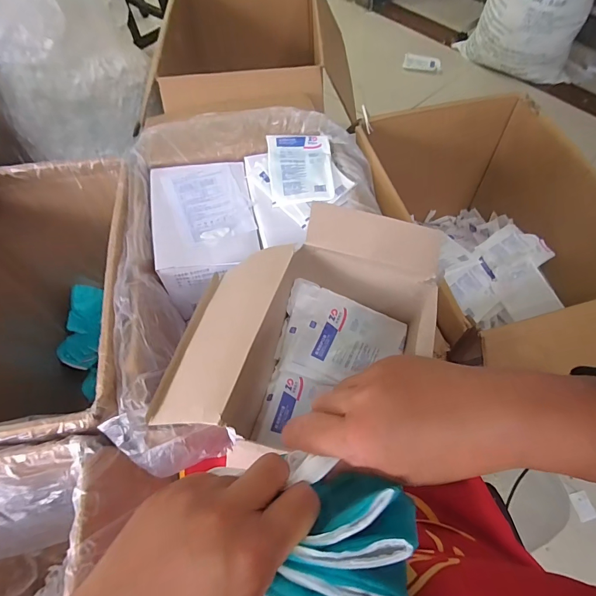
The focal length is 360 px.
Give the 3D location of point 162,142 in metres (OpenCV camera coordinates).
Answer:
(-0.277, -0.318, 0.830)

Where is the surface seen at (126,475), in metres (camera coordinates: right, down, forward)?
(-0.241, 0.257, 0.521)

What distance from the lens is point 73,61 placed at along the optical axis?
117.3cm

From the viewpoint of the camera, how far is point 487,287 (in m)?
0.801

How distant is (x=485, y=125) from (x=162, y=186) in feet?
2.818

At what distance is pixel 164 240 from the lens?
0.715m

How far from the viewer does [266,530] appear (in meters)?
0.163

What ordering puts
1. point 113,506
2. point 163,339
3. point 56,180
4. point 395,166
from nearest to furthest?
point 113,506, point 163,339, point 56,180, point 395,166

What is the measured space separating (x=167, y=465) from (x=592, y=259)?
3.117ft

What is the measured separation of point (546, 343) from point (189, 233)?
65.4 cm

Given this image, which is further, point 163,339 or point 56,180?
point 56,180

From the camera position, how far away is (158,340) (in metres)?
0.613

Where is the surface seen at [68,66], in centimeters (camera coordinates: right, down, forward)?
(-63.5, -64.2, 117.1)

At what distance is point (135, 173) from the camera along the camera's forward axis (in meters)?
0.798

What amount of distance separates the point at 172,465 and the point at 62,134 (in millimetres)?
1162

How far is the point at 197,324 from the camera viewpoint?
1.850ft

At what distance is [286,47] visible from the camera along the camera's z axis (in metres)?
1.406

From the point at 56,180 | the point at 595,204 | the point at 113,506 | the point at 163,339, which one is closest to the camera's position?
the point at 113,506

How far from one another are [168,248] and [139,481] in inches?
15.63

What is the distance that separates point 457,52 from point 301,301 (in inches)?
94.54

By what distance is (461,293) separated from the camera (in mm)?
791

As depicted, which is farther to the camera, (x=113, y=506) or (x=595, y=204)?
(x=595, y=204)

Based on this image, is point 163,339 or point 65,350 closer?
point 163,339
